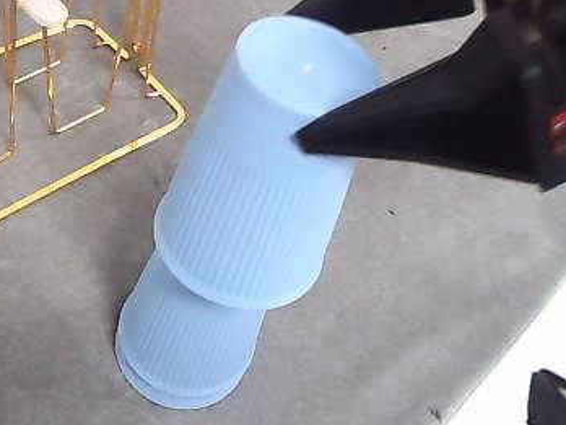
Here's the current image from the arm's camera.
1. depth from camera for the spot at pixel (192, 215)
0.300 metres
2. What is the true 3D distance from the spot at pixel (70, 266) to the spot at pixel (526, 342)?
0.325 metres
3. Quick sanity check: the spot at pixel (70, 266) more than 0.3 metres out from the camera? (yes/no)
yes
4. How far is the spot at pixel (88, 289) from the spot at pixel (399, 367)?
0.212 metres
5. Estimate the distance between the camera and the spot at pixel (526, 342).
0.540 metres
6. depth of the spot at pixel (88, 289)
0.468 metres
